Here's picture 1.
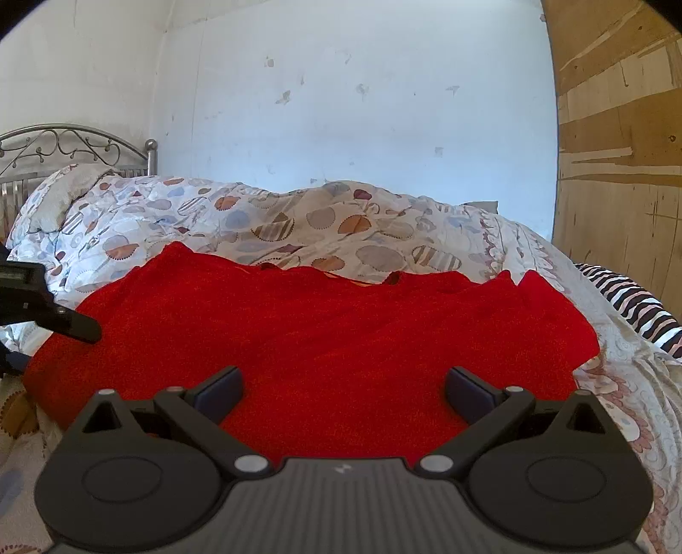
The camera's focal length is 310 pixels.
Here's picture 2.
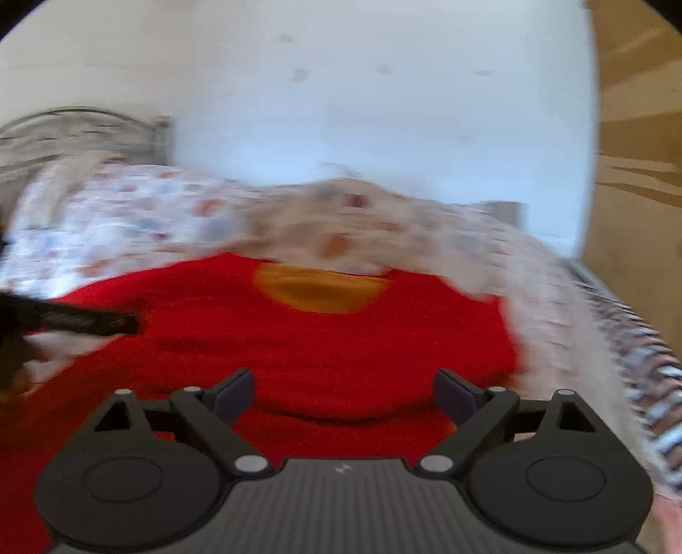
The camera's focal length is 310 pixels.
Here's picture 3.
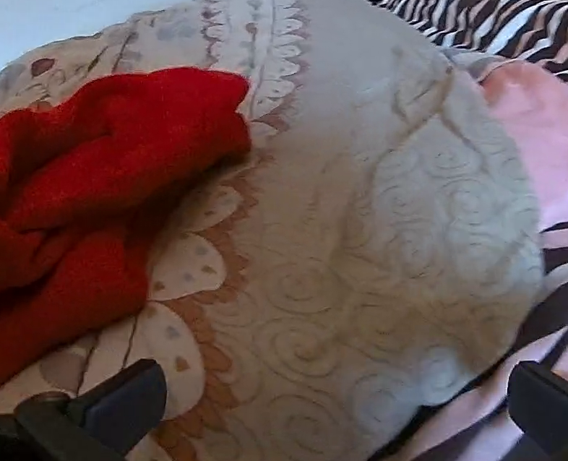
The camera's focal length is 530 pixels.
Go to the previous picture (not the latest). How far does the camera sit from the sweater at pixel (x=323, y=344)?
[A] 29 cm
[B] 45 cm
A
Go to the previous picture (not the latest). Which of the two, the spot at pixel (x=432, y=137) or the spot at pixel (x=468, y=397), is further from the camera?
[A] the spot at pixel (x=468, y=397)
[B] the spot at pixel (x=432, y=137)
B
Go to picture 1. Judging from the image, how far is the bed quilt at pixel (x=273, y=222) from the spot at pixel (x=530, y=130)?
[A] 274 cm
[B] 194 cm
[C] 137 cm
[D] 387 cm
C
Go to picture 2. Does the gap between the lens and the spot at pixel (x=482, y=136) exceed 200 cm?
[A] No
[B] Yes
A
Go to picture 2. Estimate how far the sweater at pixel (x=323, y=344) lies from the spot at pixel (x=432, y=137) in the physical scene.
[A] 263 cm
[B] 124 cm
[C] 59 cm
B
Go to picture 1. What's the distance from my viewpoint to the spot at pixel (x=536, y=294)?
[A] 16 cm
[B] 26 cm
B
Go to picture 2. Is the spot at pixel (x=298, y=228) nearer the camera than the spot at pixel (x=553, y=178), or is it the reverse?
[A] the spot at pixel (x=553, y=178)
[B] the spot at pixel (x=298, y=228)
B
